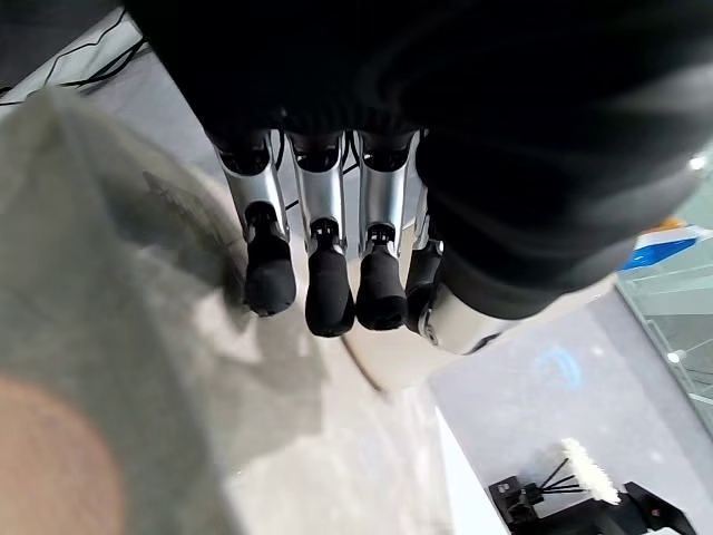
> I need to know which of the spot at pixel x=265, y=506 and the spot at pixel x=273, y=362 is farther from the camera.
the spot at pixel x=273, y=362
> For the spot at pixel x=271, y=495 and the spot at pixel x=296, y=116, how much farther from the camera is the first?
3 cm
> Which of the two, the spot at pixel x=554, y=415 or the spot at pixel x=328, y=176, is further from the camera?
the spot at pixel x=554, y=415
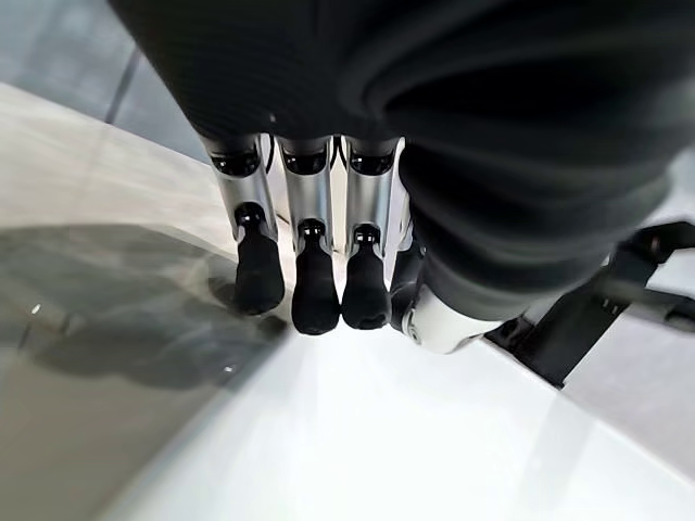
> I need to know which of the spot at pixel x=190, y=320 and the spot at pixel x=190, y=408 is farther from the camera.
the spot at pixel x=190, y=320
> For the spot at pixel x=649, y=314 and the spot at pixel x=17, y=265, how much farther from the camera is the first?
24 cm
> Which of the two, the spot at pixel x=242, y=466 or the spot at pixel x=602, y=271, is further from the camera?
the spot at pixel x=602, y=271
